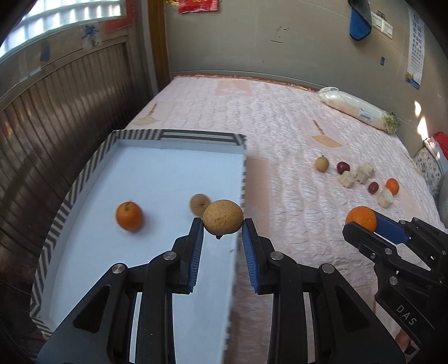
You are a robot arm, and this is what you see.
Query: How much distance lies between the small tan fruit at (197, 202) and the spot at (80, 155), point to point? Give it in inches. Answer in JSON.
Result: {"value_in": 14.7}
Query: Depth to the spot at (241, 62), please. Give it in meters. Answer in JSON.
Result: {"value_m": 0.595}
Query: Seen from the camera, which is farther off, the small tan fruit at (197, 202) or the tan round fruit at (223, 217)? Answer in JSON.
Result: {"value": "small tan fruit"}
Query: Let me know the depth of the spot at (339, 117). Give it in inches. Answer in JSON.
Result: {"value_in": 15.0}
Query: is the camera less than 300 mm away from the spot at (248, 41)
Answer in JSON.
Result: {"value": false}
